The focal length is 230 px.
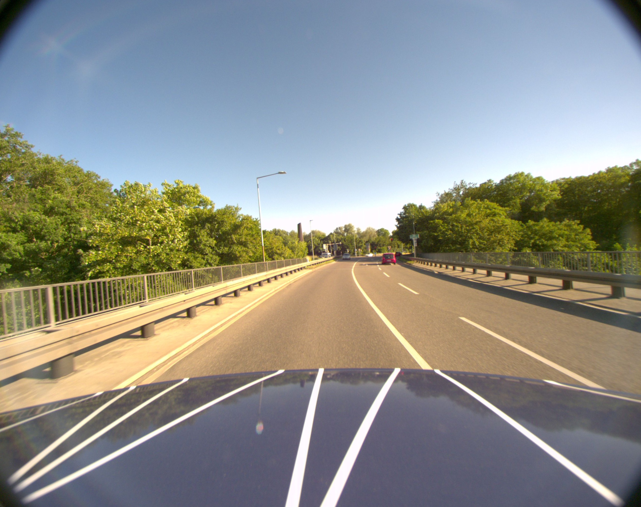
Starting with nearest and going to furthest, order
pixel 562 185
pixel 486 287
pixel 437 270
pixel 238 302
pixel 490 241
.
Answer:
pixel 238 302
pixel 486 287
pixel 437 270
pixel 490 241
pixel 562 185

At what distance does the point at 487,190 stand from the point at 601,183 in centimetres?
1905

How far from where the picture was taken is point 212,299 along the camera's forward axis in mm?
5902

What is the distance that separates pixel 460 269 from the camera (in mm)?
15125

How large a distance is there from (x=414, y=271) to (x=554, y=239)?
31.4 metres

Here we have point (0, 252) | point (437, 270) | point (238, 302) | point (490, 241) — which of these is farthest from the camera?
point (490, 241)

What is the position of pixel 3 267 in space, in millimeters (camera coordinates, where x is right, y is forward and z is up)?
(-27701, 19562, -987)

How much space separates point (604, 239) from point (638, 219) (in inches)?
295

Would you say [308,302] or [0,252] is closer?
[308,302]

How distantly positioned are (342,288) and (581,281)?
749 centimetres

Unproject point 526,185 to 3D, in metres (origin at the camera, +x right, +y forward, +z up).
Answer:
(41.68, 45.76, 14.31)

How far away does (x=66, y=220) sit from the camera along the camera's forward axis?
75.4 feet

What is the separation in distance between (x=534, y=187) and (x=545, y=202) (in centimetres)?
784

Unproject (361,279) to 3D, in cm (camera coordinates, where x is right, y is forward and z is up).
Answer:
(227, 1287, -135)

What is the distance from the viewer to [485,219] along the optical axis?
32.9 metres

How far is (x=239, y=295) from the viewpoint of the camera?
29.6 ft

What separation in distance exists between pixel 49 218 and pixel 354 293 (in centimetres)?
3143

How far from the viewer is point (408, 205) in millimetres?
57152

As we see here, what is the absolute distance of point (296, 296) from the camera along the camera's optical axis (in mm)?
9052

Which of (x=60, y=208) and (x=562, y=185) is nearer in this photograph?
(x=60, y=208)

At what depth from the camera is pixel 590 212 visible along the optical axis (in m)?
42.4

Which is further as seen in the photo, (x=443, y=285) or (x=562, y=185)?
(x=562, y=185)

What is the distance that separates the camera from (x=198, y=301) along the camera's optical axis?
5.15m
